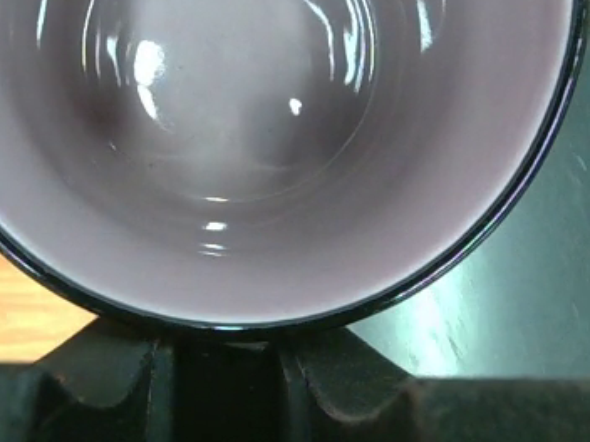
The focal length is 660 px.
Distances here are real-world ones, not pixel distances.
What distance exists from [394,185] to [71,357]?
61 millimetres

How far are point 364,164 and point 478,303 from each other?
5.35 inches

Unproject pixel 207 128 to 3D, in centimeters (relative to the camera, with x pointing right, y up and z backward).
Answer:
(-1.8, 1.9, -13.4)

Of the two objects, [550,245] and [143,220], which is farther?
[550,245]

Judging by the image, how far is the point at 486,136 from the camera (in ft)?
0.327

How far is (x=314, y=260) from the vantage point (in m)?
0.106

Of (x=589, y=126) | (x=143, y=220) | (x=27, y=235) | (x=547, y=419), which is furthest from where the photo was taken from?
(x=589, y=126)

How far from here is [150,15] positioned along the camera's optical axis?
0.130 meters

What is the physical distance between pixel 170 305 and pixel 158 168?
0.149ft

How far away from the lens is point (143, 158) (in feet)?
0.431

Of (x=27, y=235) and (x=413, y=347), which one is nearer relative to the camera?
(x=27, y=235)

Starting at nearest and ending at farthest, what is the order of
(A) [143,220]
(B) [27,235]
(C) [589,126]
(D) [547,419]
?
(D) [547,419], (B) [27,235], (A) [143,220], (C) [589,126]

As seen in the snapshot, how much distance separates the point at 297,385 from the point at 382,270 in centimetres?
2.5

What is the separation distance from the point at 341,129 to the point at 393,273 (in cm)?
5.0

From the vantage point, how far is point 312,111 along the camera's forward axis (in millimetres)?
136

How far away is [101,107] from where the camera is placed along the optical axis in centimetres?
12.8

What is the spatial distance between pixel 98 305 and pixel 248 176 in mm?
53

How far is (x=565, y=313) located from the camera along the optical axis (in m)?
0.247

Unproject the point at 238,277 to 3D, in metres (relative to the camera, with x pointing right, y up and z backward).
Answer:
(-0.009, -0.009, -0.106)

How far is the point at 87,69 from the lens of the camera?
12.6 centimetres

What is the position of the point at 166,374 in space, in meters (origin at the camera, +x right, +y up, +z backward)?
(-0.016, -0.018, -0.079)

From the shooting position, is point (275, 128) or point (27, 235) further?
point (275, 128)

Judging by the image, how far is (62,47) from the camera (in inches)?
4.76
